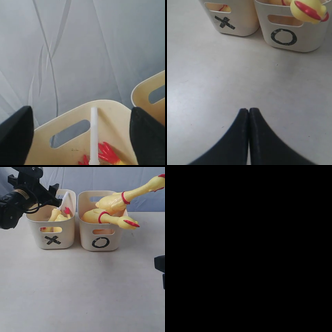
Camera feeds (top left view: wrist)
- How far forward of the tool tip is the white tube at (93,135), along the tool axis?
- 141mm.
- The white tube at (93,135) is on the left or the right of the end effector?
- Right.
